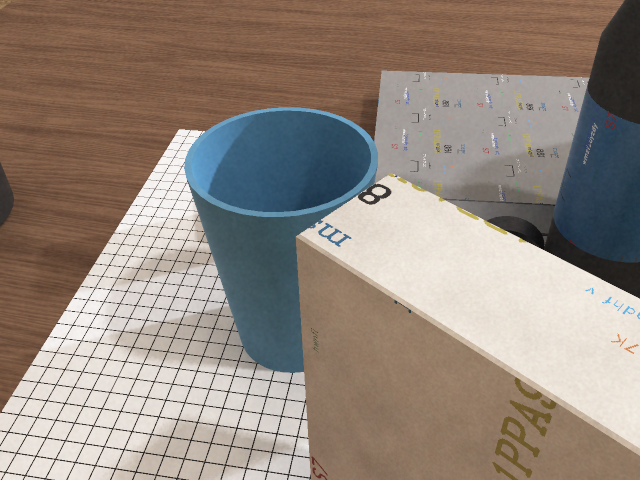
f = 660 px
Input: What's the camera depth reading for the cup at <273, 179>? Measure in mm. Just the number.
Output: 326
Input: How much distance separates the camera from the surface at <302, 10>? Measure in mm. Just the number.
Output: 671
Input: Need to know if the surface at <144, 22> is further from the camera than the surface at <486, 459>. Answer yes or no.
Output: yes
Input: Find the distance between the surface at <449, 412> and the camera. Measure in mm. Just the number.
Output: 157
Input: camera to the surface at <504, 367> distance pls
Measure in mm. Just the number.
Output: 135
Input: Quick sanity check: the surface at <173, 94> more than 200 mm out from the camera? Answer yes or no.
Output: yes
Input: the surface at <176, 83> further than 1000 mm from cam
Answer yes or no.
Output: no
